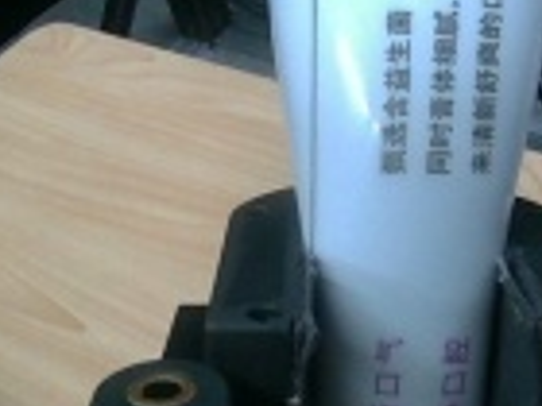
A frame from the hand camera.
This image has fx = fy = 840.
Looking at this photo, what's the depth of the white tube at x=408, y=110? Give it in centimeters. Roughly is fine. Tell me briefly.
Looking through the camera, the white tube at x=408, y=110 is about 8 centimetres away.

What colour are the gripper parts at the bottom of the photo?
The gripper parts are black.

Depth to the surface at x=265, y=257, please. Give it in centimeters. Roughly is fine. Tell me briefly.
From the lens, the surface at x=265, y=257 is about 9 centimetres away.

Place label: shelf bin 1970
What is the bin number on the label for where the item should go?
Bin 1970

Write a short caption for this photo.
A white tube with Chinese writing is held between dark gripper jaws near a wooden table.

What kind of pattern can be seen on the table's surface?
The table's surface has a wood grain pattern.

